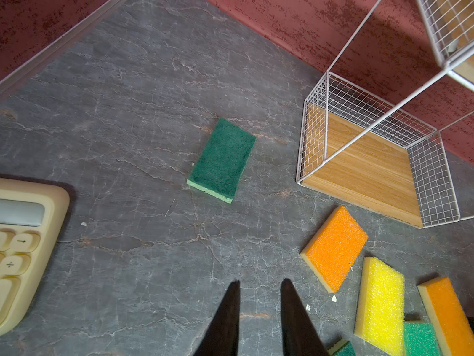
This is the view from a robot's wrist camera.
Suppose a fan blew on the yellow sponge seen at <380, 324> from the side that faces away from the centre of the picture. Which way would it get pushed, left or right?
left
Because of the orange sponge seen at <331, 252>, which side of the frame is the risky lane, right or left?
right
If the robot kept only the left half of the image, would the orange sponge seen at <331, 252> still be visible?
no
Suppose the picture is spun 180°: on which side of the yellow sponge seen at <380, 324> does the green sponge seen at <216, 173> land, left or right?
right
